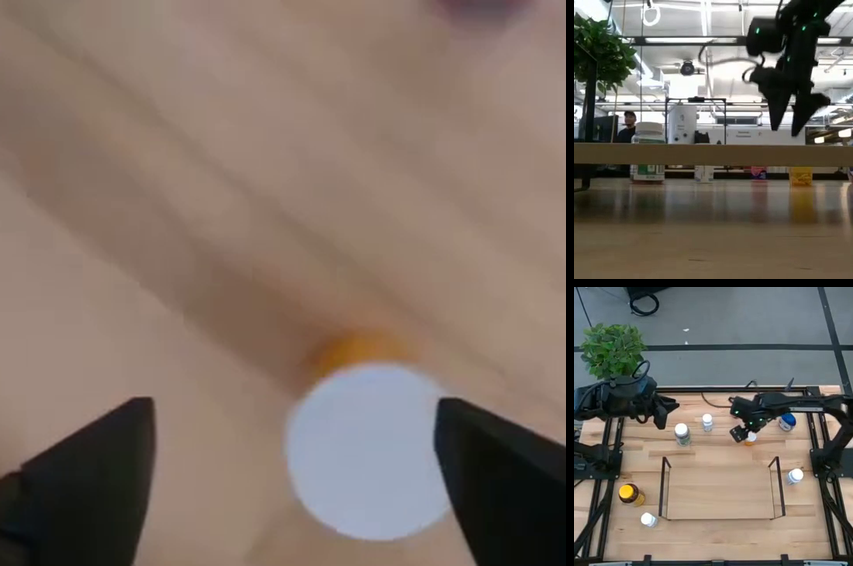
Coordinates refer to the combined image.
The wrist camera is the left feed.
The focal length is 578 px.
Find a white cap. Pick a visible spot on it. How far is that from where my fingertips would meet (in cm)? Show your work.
Where the fingertips would meet: pixel (305, 418), depth ≈ 10.9 cm
White cap: pixel (367, 448), depth ≈ 14.2 cm
Ahead = object depth - fingertip depth = 14.2 - 10.9 = 3.3 cm
Right of the fingertips ≈ 1.9 cm
Down from the fingertips ≈ 1.3 cm
Straight-line distance = √(ahead² + right² + down²) = √(3.3² + 1.9² + 1.3²) = 4.0 cm
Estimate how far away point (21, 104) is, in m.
0.204
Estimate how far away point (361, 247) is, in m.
0.199
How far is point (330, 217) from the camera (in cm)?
19.8
